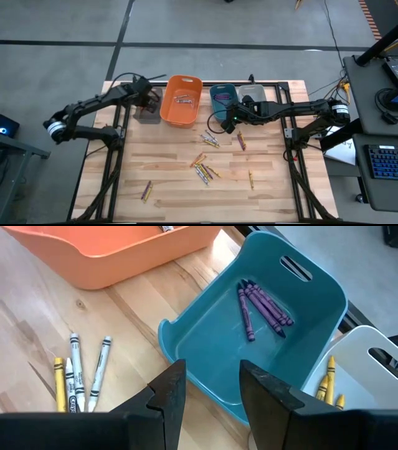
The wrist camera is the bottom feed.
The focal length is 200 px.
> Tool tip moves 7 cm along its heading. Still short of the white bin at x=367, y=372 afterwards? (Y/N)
Y
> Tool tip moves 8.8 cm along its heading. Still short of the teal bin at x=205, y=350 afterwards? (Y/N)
Y
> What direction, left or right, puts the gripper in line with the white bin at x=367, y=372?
right
